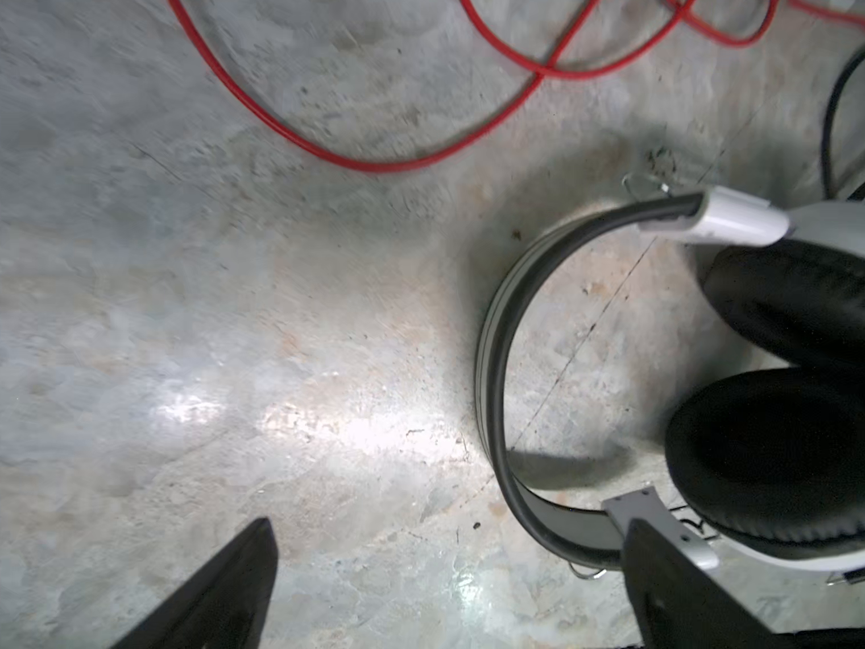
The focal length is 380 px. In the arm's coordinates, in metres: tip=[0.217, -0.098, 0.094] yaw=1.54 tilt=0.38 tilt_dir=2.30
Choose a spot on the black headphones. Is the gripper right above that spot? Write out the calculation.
Black headphones: at (863, 294)
Spot straight below the gripper: (388, 392)
Gap right in the picture ≈ 0.169 m
Gap up in the picture ≈ 0.048 m
Picture right, in the arm's axes = (cos(yaw), sin(yaw)) = (cos(1.54), sin(1.54)) = (0.031, 1.000)
Picture up, in the arm's axes = (-sin(yaw), cos(yaw)) = (-1.000, 0.031)
Move = gap right × picture right + gap up × picture up = 0.169 × (0.031, 1.000) + 0.048 × (-1.000, 0.031) = (-0.043, 0.170) m
Goal = tip + move = (0.217, -0.098) + (-0.043, 0.170) = (0.174, 0.072) m
Distance to move = √((-0.043)² + 0.170²) = 0.175 m
Lined up (within 0.02 m)? 0.175 ≥ 0.02, so no
